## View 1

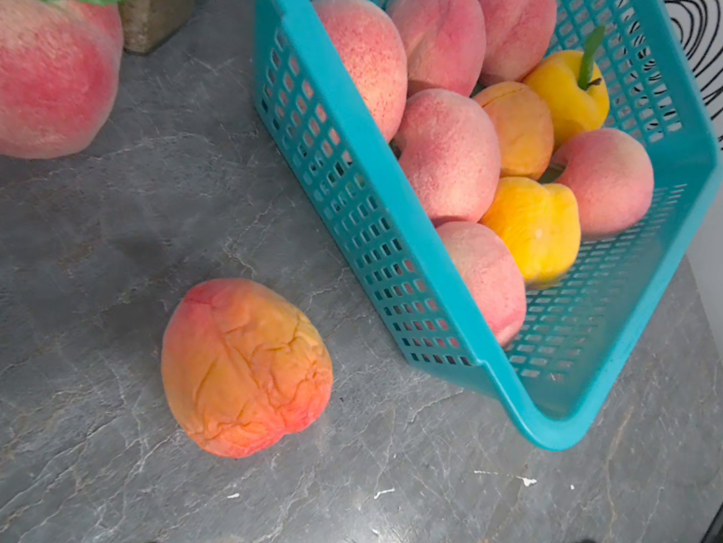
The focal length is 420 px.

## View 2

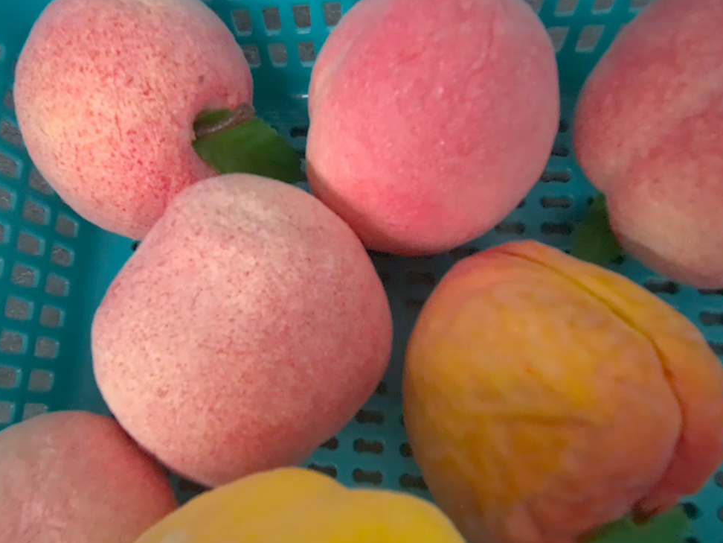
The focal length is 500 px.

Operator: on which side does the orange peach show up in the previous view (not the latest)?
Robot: left
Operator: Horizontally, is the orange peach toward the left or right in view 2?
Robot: right
